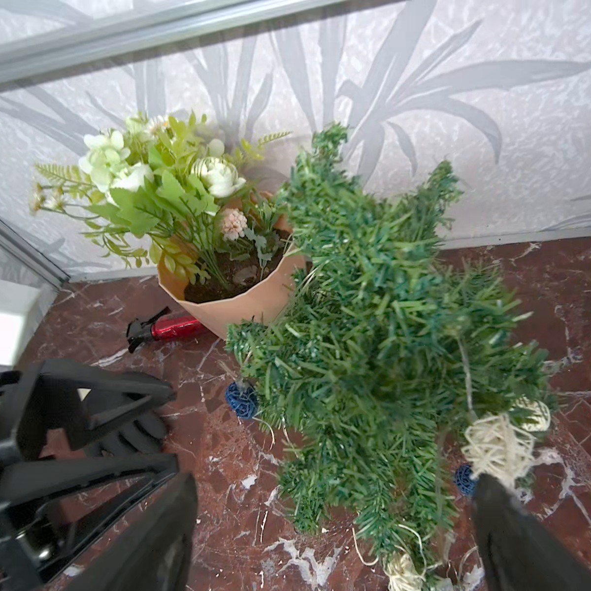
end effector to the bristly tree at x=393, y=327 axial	7cm
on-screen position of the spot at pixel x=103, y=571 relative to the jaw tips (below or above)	below
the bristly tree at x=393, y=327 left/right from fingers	3cm right
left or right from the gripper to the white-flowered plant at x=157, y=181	left
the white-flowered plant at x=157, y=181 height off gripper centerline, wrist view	3cm up
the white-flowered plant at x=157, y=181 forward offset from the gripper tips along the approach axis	31cm
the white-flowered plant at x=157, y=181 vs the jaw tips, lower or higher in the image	higher
